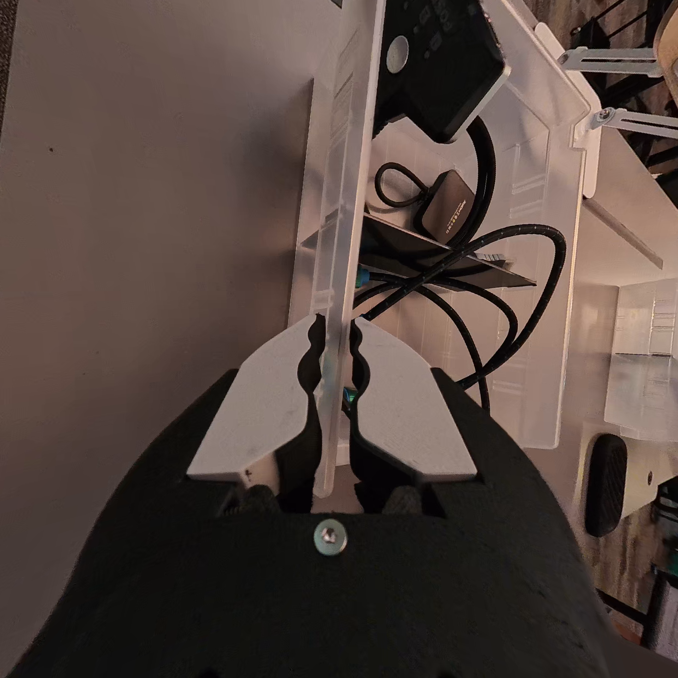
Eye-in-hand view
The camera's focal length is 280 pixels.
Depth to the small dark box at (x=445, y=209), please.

Roughly 10.6 inches from the viewpoint.

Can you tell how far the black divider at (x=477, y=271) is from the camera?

It's about 8.6 inches away.

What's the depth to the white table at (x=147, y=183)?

I'd say 6.6 inches.

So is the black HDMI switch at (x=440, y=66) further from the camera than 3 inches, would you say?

Yes

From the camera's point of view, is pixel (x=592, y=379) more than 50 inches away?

No

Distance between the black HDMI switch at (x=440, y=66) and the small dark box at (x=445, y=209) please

The distance is about 5.6 inches.

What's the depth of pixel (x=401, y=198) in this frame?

Approximately 10.5 inches.

